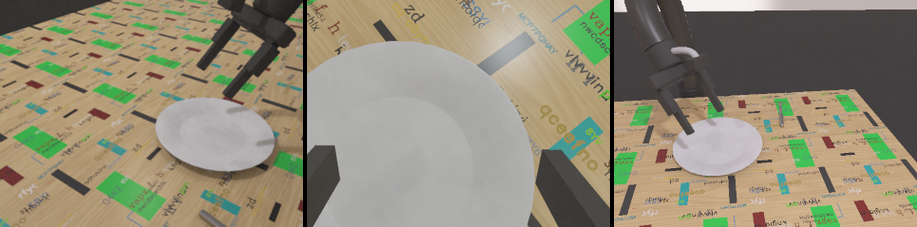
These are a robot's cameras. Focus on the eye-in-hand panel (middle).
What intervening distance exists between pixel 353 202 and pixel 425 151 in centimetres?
7.4

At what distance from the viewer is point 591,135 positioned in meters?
0.25

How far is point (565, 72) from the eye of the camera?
26.5 centimetres

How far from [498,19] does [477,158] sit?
0.467ft

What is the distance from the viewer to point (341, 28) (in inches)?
10.00

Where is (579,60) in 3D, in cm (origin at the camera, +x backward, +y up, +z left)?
(-26.9, 5.1, -11.7)

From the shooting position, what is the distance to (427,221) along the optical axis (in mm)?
215

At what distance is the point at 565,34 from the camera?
0.904 ft

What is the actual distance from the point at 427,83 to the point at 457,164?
0.253 ft

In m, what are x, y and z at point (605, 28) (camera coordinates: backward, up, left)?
(-0.281, 0.086, -0.148)

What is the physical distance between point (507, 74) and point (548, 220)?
5.35 inches

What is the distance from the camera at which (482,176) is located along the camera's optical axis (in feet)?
0.74

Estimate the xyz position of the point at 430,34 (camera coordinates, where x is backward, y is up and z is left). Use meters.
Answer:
(-0.261, 0.078, 0.029)

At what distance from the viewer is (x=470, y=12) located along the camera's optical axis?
0.890 ft

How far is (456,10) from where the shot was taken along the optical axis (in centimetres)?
27.0

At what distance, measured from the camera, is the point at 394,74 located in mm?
237
